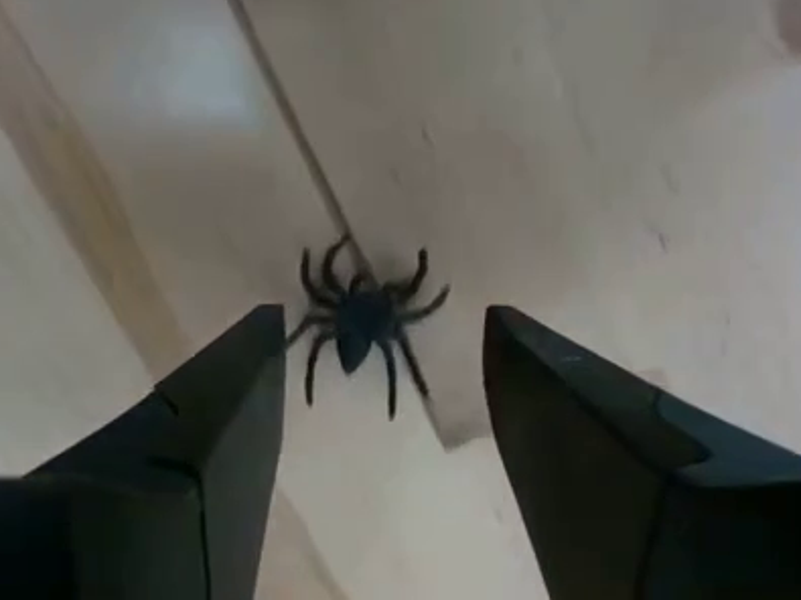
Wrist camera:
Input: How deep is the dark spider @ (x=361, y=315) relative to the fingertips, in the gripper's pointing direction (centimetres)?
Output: 1.0
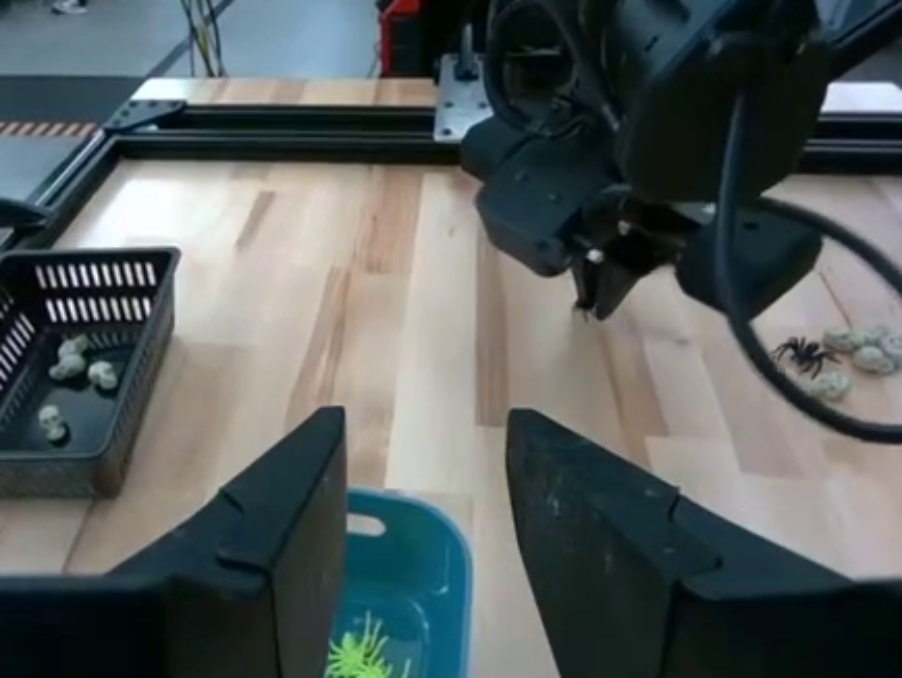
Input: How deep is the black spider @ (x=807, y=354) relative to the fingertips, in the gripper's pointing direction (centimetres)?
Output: 25.5
